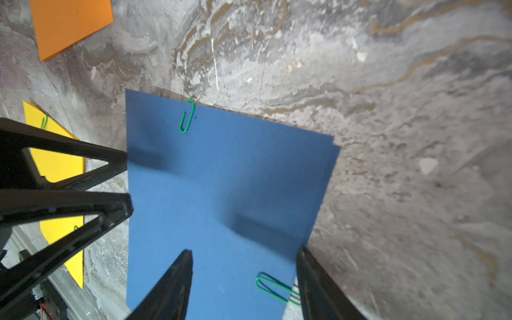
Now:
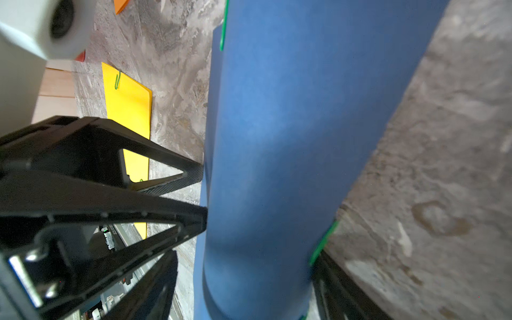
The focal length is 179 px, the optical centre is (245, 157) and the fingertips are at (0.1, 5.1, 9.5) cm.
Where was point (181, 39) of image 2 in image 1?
[112, 110]
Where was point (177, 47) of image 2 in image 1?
[108, 116]
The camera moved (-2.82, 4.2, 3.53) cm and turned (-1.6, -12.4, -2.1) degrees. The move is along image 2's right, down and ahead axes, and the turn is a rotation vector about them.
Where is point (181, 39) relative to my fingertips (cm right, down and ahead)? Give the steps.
In image 1: (112, 110)
Lens distortion: small
Corrected for the turn = (112, 110) rotated by (1.6, 12.4, 2.1) degrees = (165, 107)
Shift in y = 107 - 39 = 68 px
Pixels from centre = 107 - 157 = -50 px
Depth = (focal length × move down - pixels from centre × move ahead) / shift = (179 × 4.2 - (-50) × 3.53) / 68 = (751.8 - (-176.5)) / 68 = 928.3 / 68 = 13.7 cm
Right of the camera ≈ -4.9 cm
Down from the camera ≈ -8.5 cm
From the fingertips = (right, down, depth) - fingertips = (-4.9, -8.5, 13.7) - (0.1, 5.1, 9.5) = (-5.0, -13.6, 4.2) cm
Between the fingers? no
